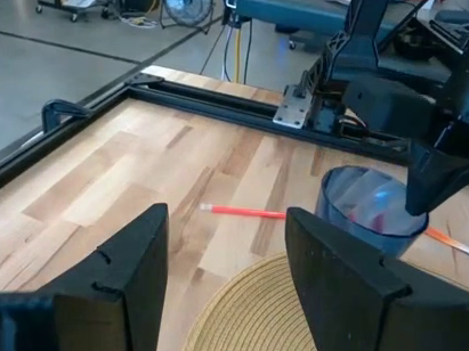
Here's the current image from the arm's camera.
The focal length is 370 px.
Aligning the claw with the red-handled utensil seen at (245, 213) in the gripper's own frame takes 1.9 inches right and 6.6 inches down.
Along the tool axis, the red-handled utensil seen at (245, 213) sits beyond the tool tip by 12.4 inches.
